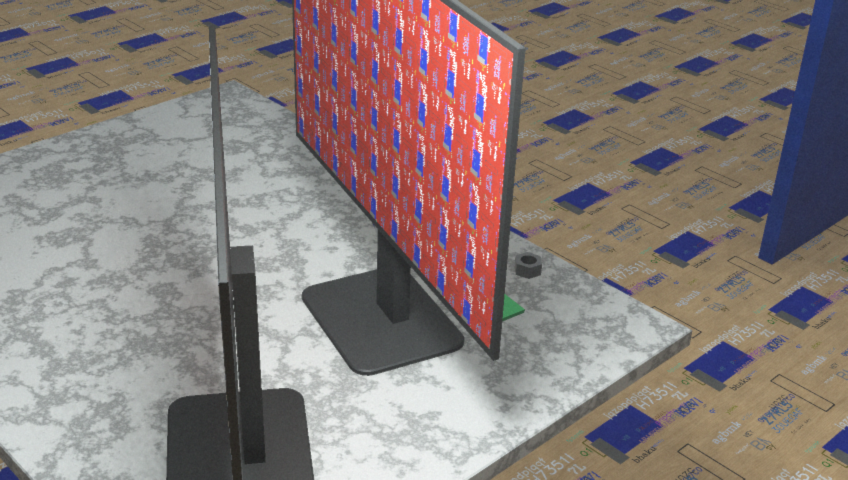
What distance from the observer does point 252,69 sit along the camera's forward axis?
4.11 m

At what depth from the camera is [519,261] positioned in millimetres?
1733

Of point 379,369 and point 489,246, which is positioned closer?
point 489,246

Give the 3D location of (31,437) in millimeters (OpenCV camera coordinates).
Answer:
(-478, 241, 1399)

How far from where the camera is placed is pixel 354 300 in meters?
1.65

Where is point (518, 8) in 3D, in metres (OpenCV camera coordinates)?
(0.388, -0.950, 4.713)

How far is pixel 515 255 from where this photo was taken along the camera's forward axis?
178.5cm

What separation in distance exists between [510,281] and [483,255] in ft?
1.48

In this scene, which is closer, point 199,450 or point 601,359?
point 199,450

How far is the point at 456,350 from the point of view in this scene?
156.9cm

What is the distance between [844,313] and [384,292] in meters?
1.75

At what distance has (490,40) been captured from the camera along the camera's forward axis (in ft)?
3.80

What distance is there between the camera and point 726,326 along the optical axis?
2.87 m

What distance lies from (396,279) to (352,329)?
0.316 ft

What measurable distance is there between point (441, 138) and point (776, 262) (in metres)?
2.05

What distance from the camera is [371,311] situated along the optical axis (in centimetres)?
162.8

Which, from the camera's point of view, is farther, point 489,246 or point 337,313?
point 337,313
